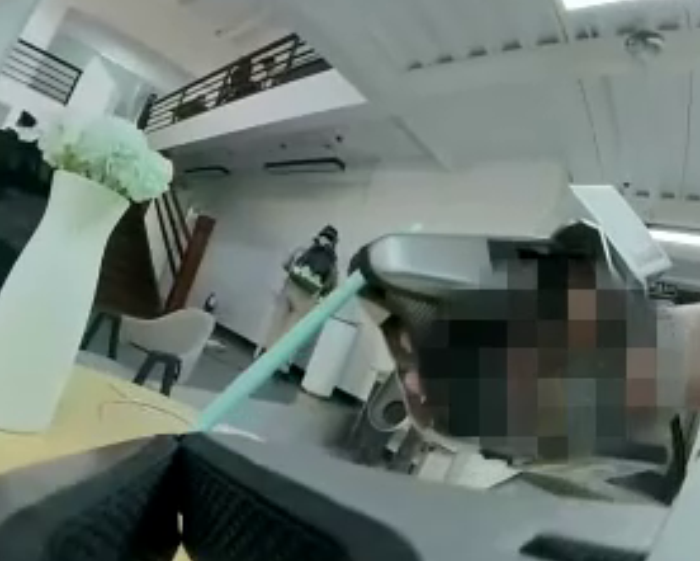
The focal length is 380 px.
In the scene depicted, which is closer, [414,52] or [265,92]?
[414,52]

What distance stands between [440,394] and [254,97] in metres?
4.467

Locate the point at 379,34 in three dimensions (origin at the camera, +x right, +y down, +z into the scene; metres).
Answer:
(0.323, -1.697, 2.553)

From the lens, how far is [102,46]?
211.45 inches

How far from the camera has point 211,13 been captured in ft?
21.280

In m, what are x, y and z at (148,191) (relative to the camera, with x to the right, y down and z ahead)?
(-0.168, -0.078, 0.292)

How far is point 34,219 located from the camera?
0.880 meters

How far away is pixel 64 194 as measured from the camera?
0.837 ft

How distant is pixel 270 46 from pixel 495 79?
3.238 metres

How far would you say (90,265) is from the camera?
0.925ft

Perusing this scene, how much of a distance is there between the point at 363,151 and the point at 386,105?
1.383 meters

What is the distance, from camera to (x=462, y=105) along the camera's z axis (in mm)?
3098

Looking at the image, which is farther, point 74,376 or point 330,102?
point 330,102

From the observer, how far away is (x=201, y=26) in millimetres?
6597

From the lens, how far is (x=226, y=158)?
17.909 feet

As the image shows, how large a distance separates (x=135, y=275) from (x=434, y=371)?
14.931 feet

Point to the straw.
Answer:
[280,361]

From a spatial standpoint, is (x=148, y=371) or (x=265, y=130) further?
(x=265, y=130)
